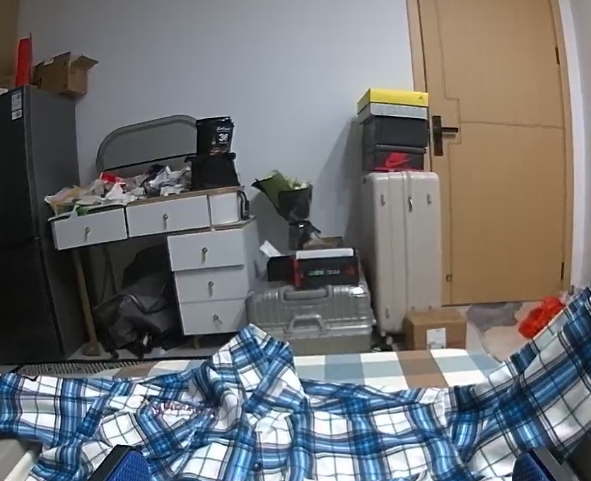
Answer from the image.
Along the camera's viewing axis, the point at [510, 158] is 2.04 m out.
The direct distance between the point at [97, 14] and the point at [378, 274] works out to 2.11 m.
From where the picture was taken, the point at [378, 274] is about 1.68 m away.
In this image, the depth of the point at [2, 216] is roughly 1.77 m.
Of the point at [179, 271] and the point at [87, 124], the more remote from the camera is the point at [87, 124].
